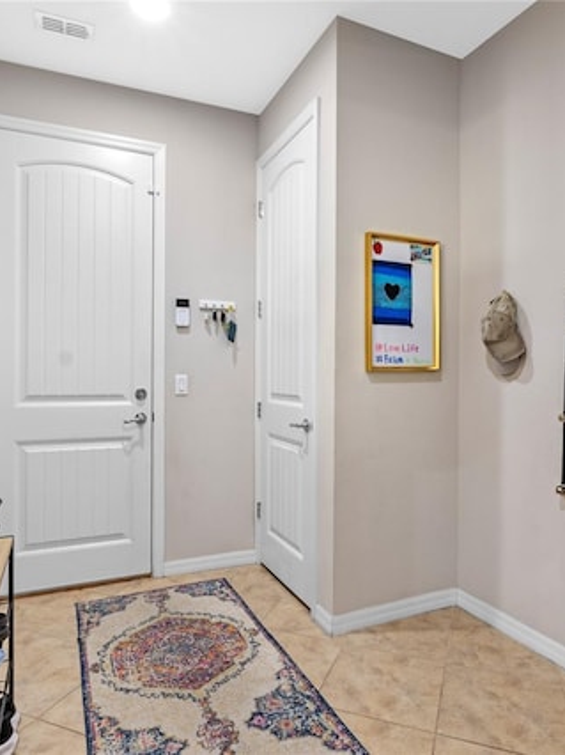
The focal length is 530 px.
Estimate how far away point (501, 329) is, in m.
2.35
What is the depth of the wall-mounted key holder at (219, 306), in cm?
320.8
